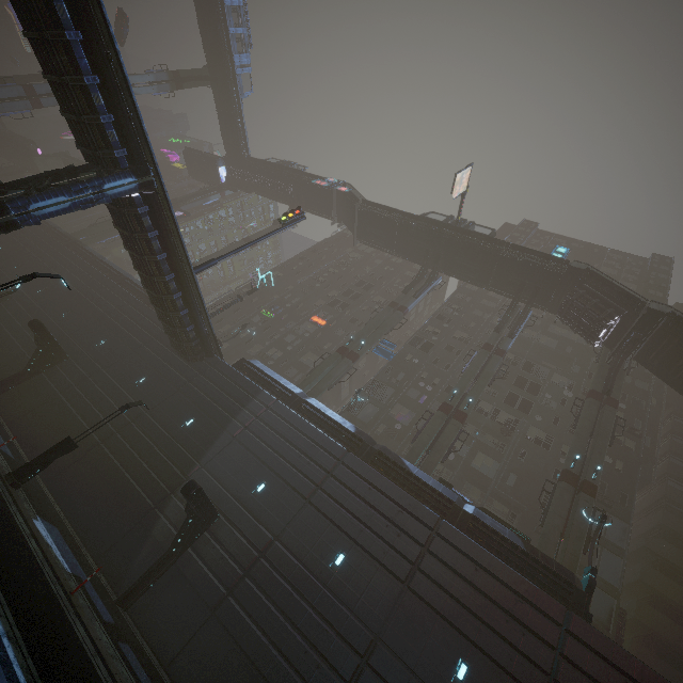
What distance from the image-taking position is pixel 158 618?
577 inches

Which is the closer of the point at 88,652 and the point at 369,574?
the point at 88,652

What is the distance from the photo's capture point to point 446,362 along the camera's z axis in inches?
1601

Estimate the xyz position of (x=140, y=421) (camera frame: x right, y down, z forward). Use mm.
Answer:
(-12692, 5016, 21547)

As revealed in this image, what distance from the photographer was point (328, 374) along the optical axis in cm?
3017

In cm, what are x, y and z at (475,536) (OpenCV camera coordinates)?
(683, 993, 1741)

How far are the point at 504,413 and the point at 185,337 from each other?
1227 inches

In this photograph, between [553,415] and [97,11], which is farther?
[553,415]

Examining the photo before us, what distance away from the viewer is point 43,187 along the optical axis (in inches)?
586

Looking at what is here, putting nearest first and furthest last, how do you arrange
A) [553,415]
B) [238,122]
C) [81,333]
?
[81,333] < [553,415] < [238,122]

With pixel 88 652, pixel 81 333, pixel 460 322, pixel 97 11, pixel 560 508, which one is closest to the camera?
pixel 88 652

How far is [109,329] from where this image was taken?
27.9 metres

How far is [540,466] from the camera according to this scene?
3122 cm

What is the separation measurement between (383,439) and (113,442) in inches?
871

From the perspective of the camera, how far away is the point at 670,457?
34719 millimetres

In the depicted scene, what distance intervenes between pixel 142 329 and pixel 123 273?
35.9ft

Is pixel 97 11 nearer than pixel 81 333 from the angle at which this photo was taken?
Yes

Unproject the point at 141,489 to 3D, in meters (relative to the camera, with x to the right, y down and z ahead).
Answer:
(-10.92, 8.07, 18.64)

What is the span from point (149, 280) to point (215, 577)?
16.4 meters

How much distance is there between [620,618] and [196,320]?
3388 cm

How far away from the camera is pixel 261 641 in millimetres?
13945

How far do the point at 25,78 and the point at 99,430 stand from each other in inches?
2062

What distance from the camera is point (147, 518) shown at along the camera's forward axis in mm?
17375
